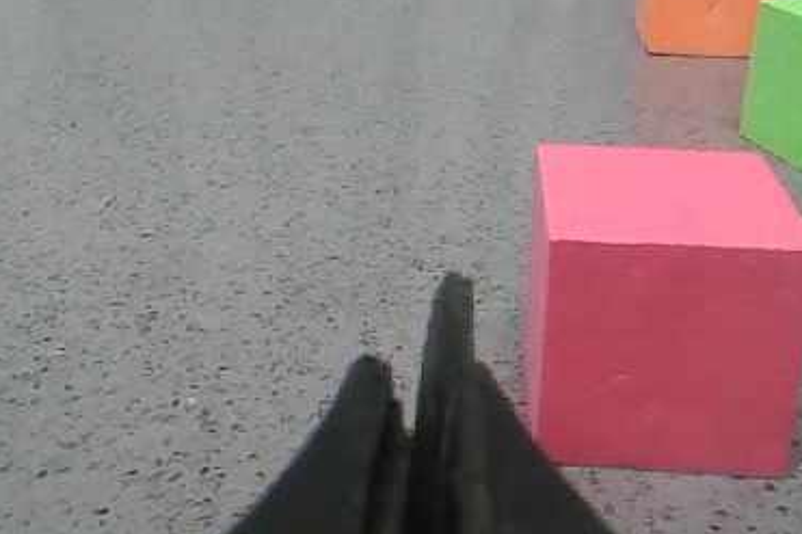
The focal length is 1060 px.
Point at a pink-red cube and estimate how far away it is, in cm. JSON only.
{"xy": [675, 262], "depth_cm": 23.4}
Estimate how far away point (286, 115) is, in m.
0.491
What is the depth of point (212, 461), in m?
0.254
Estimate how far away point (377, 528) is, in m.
0.084
